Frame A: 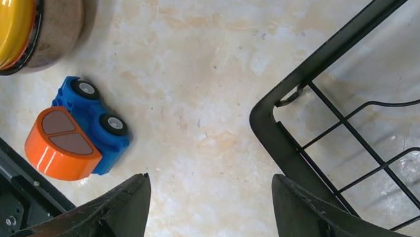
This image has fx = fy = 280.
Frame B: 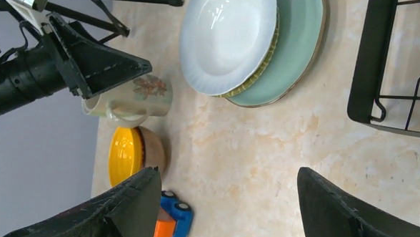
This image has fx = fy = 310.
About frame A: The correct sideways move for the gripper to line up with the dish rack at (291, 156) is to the right.
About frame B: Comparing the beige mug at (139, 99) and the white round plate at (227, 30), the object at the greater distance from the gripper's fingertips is the beige mug.
